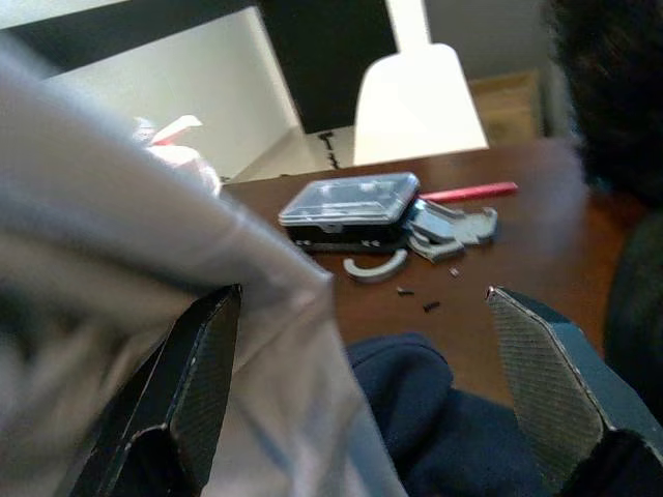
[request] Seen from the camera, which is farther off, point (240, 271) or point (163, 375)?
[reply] Point (240, 271).
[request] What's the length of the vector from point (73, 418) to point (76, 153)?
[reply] 5.1 cm.
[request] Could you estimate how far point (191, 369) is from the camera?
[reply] 7.4 cm.
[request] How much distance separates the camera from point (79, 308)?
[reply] 8.2 cm.
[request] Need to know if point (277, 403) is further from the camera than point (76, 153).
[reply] Yes.
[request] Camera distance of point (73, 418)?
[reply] 8.1 cm.
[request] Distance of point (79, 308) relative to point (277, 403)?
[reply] 5.8 cm.
